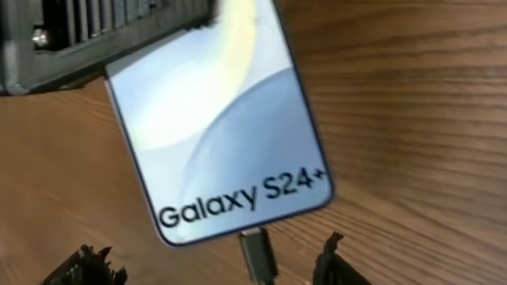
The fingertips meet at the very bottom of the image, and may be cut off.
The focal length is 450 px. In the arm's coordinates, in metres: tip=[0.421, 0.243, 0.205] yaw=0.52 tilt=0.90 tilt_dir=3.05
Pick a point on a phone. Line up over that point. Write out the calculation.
Phone: pixel (207, 91)
Spot straight below the gripper: (498, 185)
Offset right in the picture ≈ -0.058 m
Offset up in the picture ≈ 0.045 m
Picture right, in the arm's axes = (cos(yaw), sin(yaw)) = (cos(0.52), sin(0.52)) = (0.868, 0.497)
Picture up, in the arm's axes = (-sin(yaw), cos(yaw)) = (-0.497, 0.868)
Move = offset right × picture right + offset up × picture up = -0.058 × (0.868, 0.497) + 0.045 × (-0.497, 0.868) = (-0.073, 0.010) m
Goal = tip + move = (0.421, 0.243) + (-0.073, 0.010) = (0.348, 0.253) m
Length of the move = √((-0.073)² + 0.010²) = 0.074 m
Lined up before the move (within 0.02 m)? 0.074 ≥ 0.02, so no
